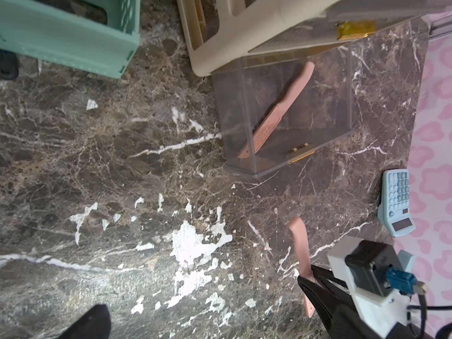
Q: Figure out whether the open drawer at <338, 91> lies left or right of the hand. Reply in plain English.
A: Right!
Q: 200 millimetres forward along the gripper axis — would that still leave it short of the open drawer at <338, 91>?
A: Yes.
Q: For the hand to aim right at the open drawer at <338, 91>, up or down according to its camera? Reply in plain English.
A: Go up to aim at the open drawer at <338, 91>.
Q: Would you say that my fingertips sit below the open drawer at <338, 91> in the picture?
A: Yes.
